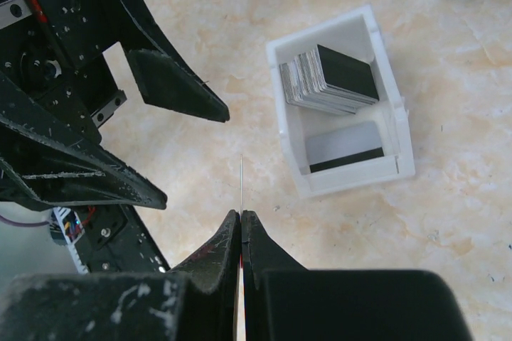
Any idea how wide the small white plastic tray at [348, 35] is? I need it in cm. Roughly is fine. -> About 12 cm
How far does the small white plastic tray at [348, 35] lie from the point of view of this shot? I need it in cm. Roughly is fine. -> About 34 cm
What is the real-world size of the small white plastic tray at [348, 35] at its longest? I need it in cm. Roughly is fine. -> About 18 cm
